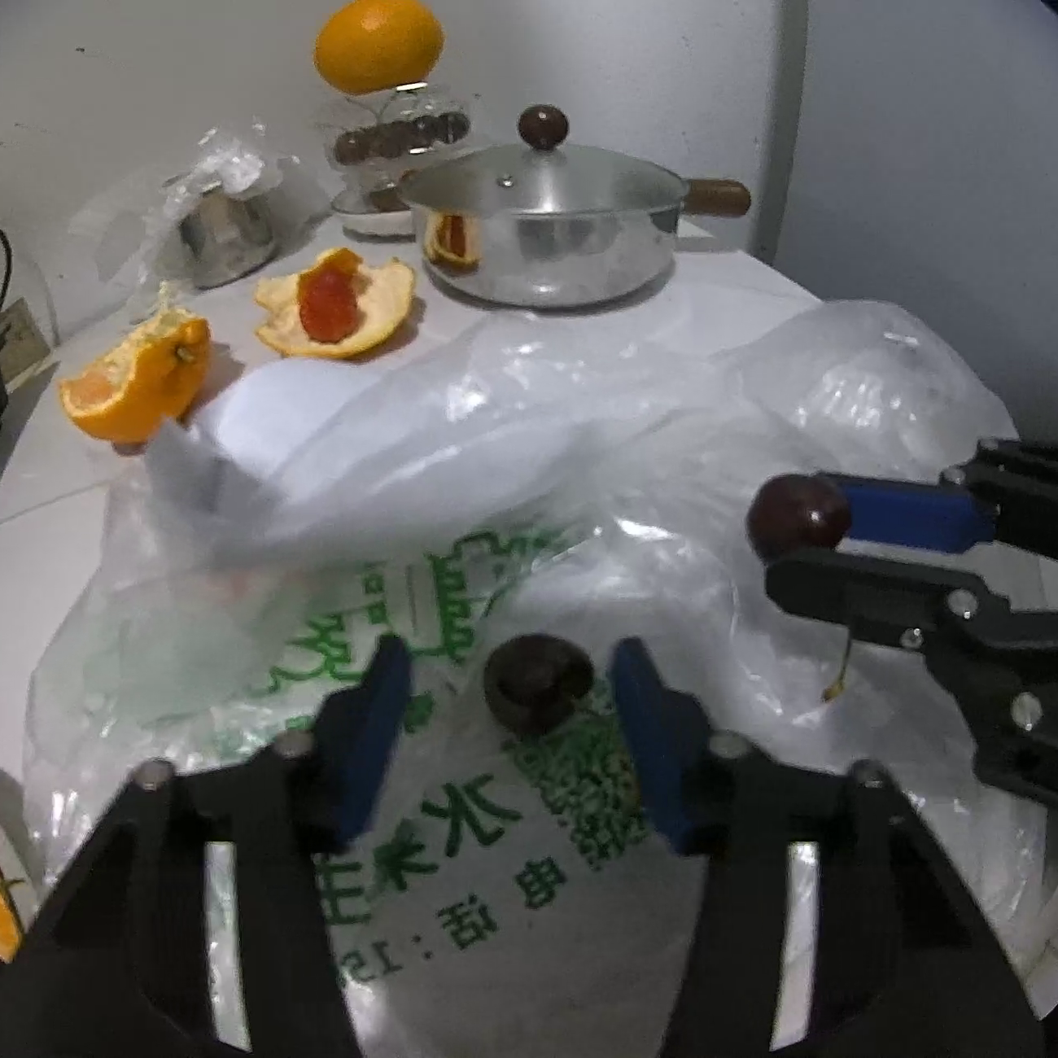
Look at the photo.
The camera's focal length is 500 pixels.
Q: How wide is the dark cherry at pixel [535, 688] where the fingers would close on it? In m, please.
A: 0.027 m
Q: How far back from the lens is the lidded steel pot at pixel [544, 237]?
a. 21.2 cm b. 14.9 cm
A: a
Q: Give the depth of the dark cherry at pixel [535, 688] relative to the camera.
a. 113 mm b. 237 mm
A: a
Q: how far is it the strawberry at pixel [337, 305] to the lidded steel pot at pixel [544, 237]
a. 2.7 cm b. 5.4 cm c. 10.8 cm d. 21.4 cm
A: c
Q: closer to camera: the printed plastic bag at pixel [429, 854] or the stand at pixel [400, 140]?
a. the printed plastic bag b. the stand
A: a
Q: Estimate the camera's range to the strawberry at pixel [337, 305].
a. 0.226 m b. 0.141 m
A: a
